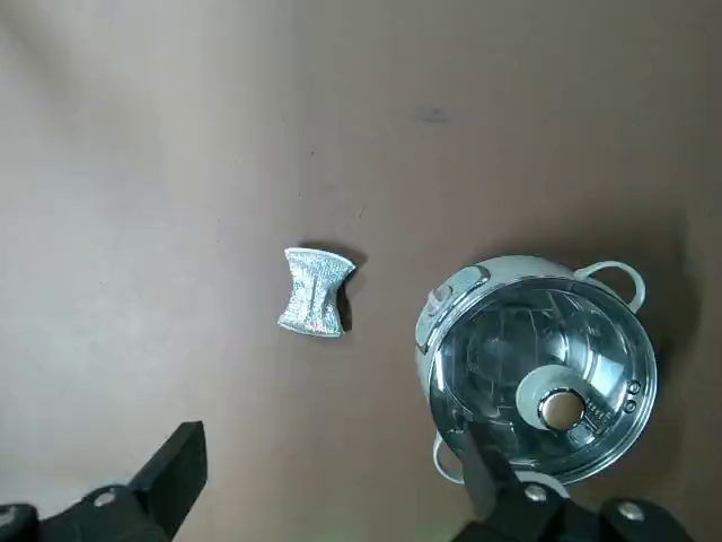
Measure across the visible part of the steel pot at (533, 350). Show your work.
True size ≈ 24.5 cm
Edges: (535, 258), (535, 471)
Size in pixels = 471 - 258 = 213 px
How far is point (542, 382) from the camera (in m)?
0.425
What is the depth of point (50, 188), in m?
0.596
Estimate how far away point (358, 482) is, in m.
0.647
